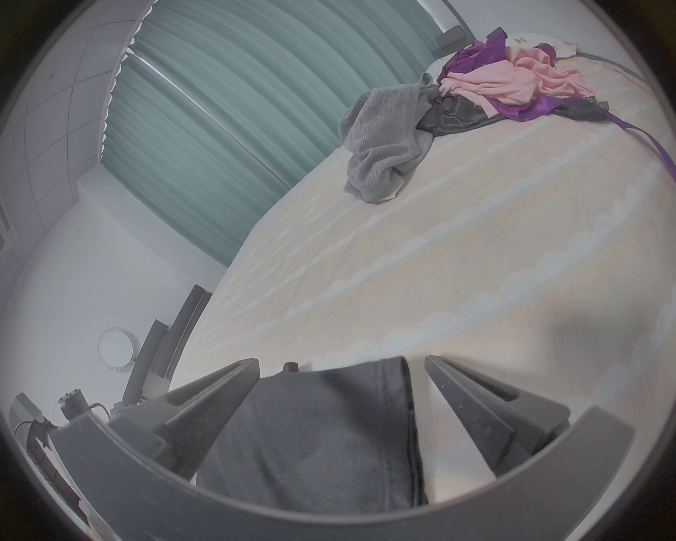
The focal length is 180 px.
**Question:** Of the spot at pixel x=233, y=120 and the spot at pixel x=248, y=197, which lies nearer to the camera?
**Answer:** spot at pixel x=233, y=120

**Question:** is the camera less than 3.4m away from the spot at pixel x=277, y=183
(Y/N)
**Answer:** Y

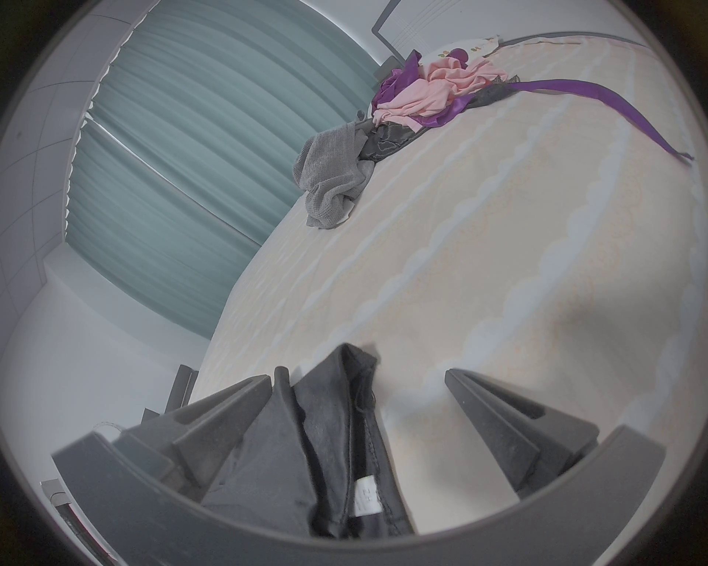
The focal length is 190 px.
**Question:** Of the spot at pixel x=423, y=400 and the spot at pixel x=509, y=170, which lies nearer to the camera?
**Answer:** spot at pixel x=423, y=400

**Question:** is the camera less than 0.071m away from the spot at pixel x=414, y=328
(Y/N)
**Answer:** N

